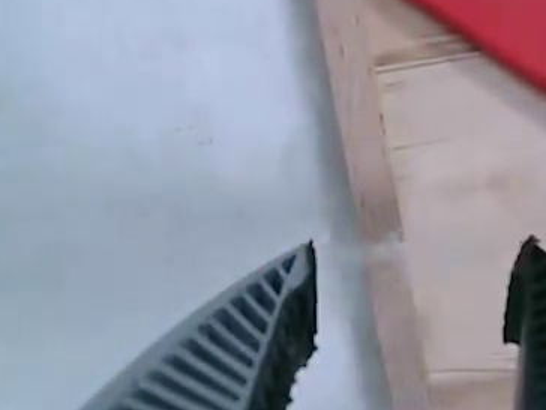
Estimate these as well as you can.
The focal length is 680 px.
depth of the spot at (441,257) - 15.3 centimeters
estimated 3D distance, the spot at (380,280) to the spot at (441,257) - 1.5 centimeters
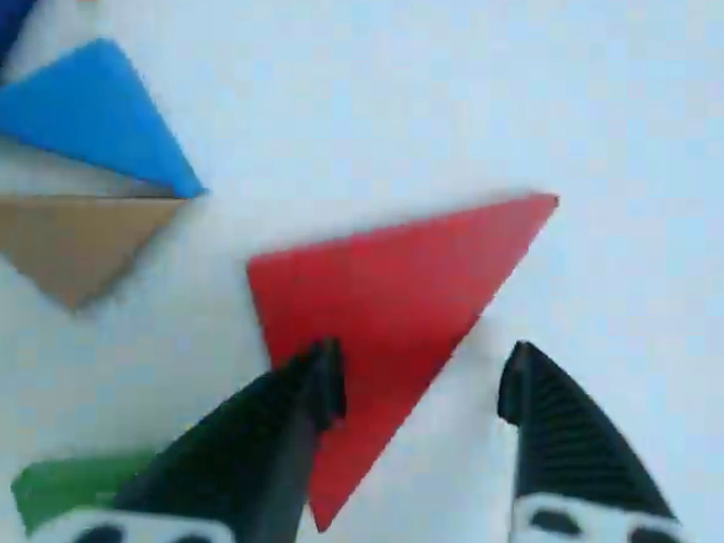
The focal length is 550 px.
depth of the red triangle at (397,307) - 12.5 centimeters
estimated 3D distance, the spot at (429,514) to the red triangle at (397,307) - 5.5 centimeters
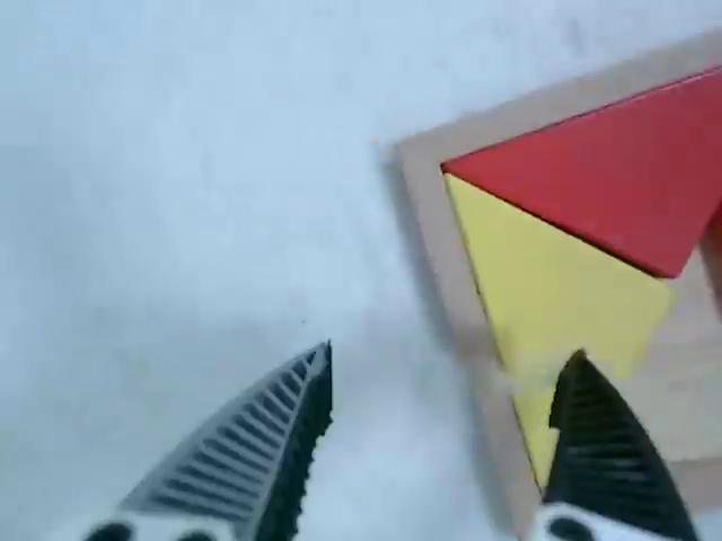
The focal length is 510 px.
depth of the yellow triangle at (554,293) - 13.4 centimeters
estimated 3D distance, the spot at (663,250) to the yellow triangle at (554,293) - 2.9 centimeters
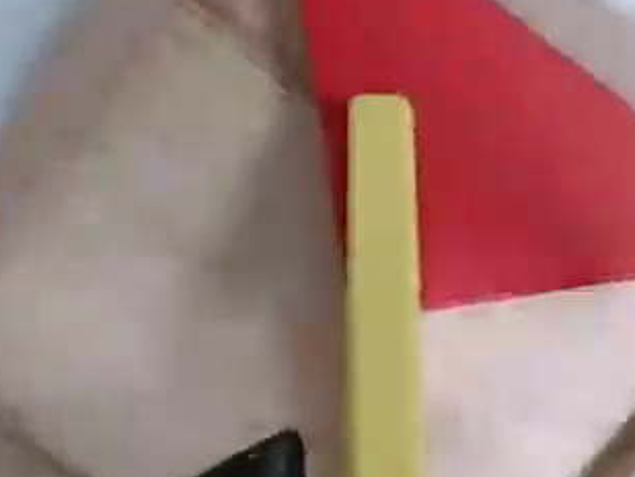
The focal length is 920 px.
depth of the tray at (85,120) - 14.3 centimeters
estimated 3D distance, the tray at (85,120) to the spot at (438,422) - 7.4 centimeters
